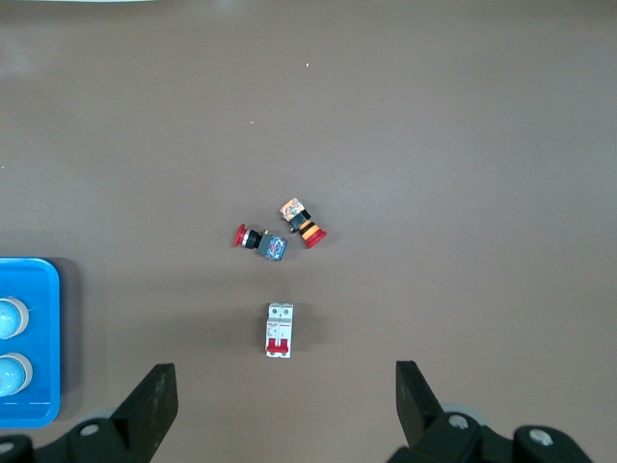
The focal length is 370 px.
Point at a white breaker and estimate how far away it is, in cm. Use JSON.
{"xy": [281, 330], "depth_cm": 53.8}
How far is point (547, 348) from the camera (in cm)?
60.9
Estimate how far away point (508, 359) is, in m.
0.61
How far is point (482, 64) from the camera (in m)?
0.60
